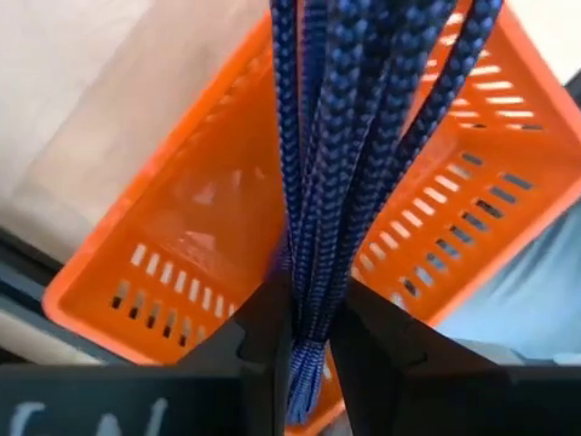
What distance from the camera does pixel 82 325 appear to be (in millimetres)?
140

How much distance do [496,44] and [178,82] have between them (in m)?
0.116

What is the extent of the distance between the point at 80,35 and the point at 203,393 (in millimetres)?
157

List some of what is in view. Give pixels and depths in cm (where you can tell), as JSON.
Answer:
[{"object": "bundled blue braided cable", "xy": [351, 144]}, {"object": "orange bin", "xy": [492, 158], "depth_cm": 16.7}]

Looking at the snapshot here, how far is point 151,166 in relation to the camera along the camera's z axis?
12.3 cm

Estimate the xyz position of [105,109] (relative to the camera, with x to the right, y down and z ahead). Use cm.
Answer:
(-7.6, -4.5, 15.8)

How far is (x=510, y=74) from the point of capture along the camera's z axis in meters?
0.129

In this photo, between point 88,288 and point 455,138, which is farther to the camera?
point 455,138

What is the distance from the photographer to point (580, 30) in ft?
0.620

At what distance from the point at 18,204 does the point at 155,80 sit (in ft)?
0.266

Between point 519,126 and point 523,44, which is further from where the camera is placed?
point 519,126

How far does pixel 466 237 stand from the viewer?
0.157 metres

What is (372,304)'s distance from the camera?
0.270 ft

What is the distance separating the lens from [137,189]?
125 mm

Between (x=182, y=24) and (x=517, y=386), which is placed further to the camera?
(x=182, y=24)

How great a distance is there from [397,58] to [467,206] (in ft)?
0.397

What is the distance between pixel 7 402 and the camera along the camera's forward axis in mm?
35

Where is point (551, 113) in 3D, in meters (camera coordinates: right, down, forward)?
(0.086, -0.035, 0.132)
